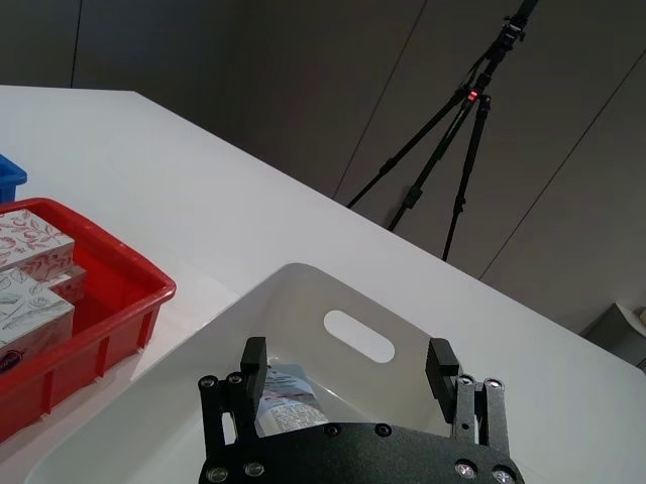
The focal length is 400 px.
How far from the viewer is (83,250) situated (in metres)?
0.398

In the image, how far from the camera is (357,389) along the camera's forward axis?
17.30 inches

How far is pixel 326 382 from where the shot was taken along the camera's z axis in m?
0.452

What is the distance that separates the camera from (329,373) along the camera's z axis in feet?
1.480
